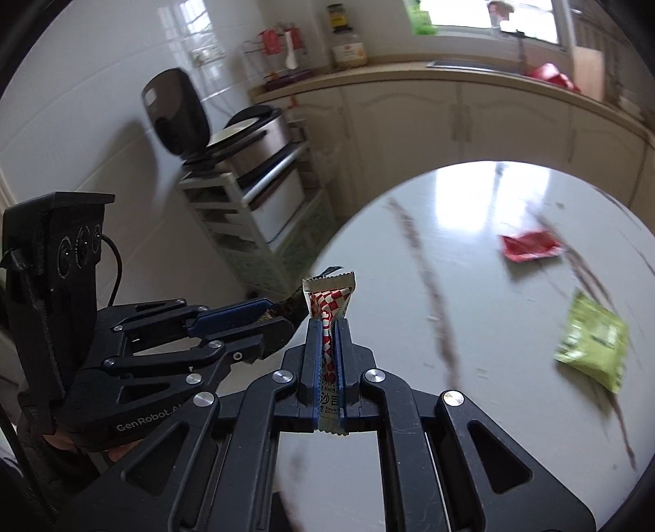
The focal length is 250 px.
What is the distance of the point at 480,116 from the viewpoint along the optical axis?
1.970 ft

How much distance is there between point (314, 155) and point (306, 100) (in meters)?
0.230

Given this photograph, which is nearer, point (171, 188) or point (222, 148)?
point (222, 148)

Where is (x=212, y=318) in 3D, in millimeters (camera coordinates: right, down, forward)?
(-67, 32, 141)

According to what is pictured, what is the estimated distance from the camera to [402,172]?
90.4 centimetres

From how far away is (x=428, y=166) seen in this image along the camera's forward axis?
832mm

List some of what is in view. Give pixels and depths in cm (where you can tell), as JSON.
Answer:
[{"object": "smaller red wrapper", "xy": [528, 246], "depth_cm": 18.0}, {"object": "green packet", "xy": [592, 348]}, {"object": "round white marble-veined table", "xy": [471, 287], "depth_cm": 18.2}]

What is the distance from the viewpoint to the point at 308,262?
1.013 m

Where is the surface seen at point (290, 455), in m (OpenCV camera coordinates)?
(-0.022, 0.123, 0.131)

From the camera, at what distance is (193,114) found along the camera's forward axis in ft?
1.560

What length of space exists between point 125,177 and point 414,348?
2.765 ft

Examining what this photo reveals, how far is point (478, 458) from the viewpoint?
0.134 ft

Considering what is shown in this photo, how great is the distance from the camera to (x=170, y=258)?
2.544 ft

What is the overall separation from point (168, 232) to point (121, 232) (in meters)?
0.179

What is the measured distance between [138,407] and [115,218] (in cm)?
77.6

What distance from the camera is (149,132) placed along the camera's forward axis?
1.932 ft

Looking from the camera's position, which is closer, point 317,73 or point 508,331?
point 508,331

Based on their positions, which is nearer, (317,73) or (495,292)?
(495,292)
